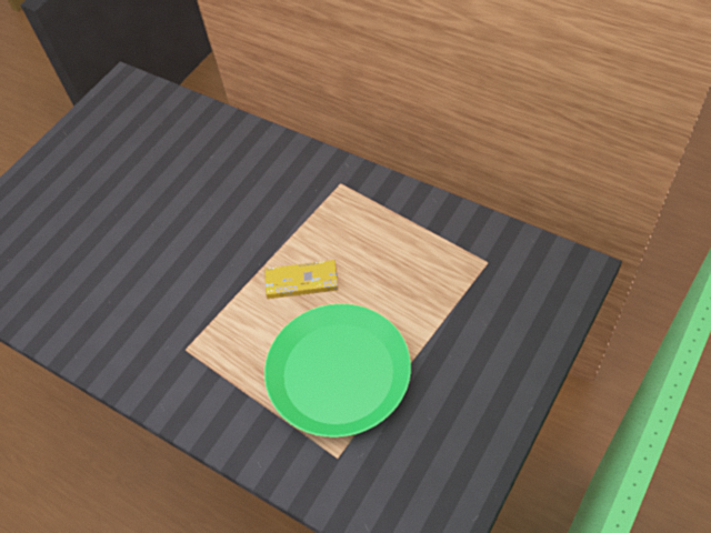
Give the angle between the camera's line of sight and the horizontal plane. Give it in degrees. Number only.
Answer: 56
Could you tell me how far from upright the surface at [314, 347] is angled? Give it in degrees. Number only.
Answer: 90
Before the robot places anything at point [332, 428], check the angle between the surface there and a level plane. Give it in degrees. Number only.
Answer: 35
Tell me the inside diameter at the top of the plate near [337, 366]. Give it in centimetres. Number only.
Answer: 20
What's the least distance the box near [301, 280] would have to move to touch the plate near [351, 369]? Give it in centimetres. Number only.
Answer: 4
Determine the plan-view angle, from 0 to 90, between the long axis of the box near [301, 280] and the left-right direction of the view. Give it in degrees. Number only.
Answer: 5
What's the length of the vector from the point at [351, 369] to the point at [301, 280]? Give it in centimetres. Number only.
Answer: 16
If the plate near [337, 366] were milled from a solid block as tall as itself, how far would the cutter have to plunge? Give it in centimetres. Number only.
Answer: 2
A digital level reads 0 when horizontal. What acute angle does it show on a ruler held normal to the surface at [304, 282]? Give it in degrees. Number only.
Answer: 90
